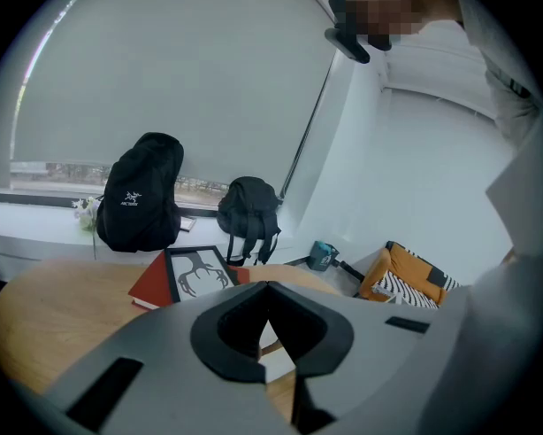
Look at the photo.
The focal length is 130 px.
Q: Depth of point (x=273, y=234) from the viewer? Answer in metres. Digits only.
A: 0.833
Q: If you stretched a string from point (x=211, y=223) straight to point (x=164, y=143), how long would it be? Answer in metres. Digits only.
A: 0.485
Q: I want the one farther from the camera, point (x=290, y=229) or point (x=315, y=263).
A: point (x=315, y=263)
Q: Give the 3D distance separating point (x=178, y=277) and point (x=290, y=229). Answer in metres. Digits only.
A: 0.898
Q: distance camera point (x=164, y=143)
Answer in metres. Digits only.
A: 0.384
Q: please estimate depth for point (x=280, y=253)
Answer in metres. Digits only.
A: 1.037
